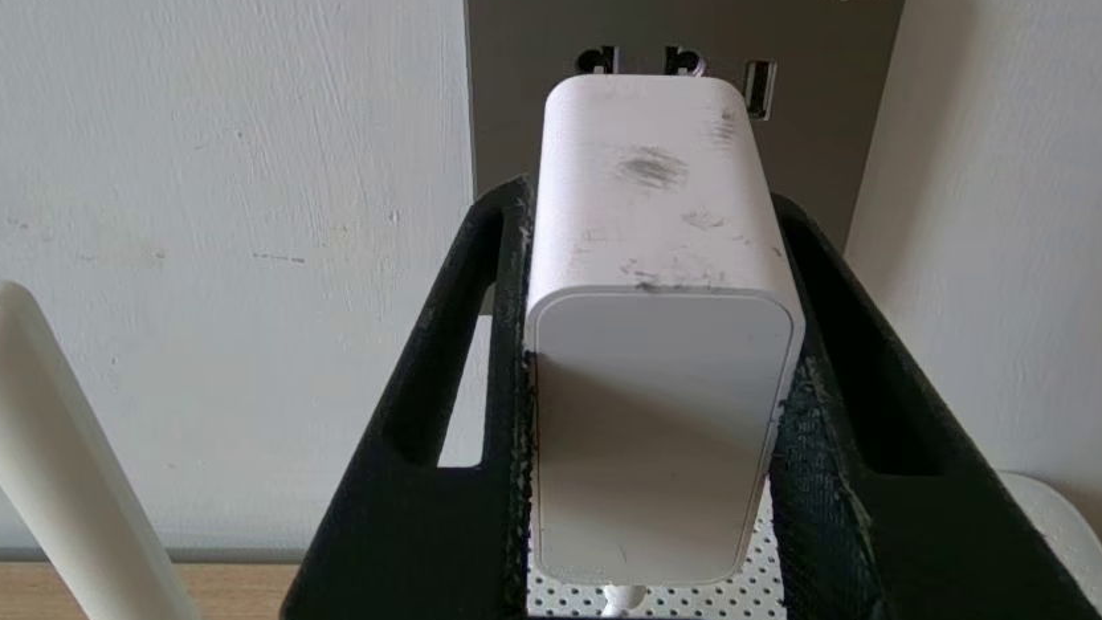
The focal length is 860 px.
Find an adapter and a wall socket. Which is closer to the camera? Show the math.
Adapter: pixel (658, 317), depth ≈ 9.0 cm
Wall socket: pixel (827, 92), depth ≈ 17.5 cm
Compare the depths: 9.0 < 17.5
Answer: adapter
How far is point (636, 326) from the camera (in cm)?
9.1
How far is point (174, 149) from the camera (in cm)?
19.0
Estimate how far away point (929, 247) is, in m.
0.203
